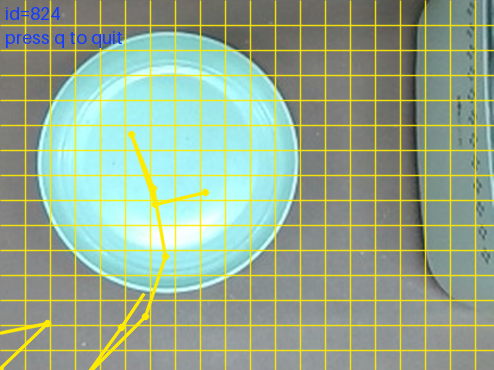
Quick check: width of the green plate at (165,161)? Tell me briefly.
Close to 20.0 centimetres.
